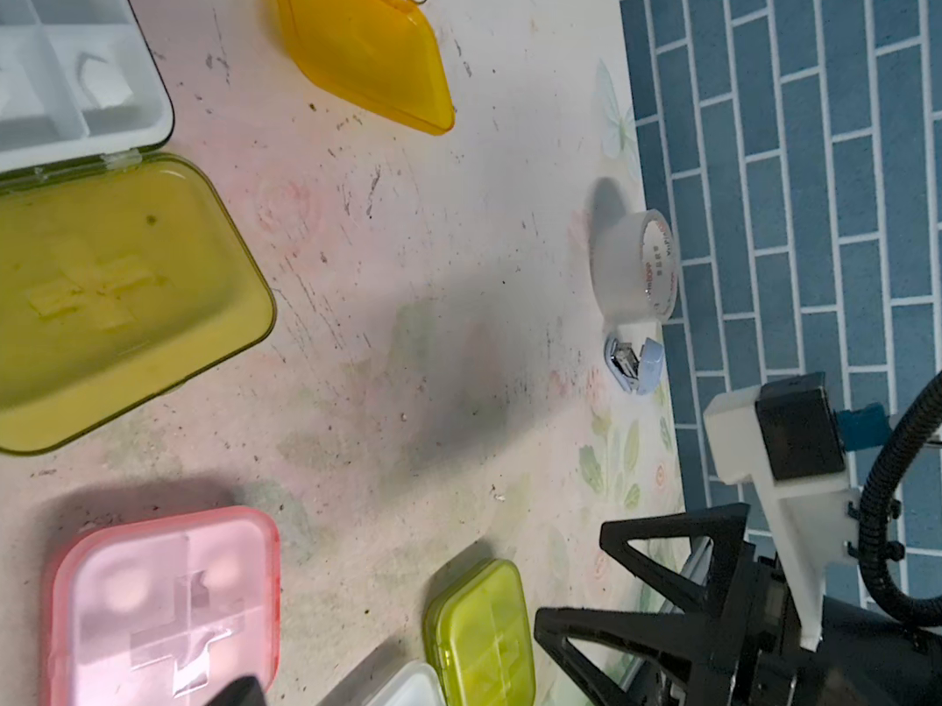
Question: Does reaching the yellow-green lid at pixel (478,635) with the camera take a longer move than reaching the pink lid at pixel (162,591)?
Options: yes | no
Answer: yes

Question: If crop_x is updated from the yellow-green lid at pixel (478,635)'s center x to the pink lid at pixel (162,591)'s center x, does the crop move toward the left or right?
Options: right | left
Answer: left

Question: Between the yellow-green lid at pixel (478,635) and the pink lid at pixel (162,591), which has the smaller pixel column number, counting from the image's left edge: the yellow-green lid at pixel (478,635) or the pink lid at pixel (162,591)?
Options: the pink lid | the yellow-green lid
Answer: the pink lid

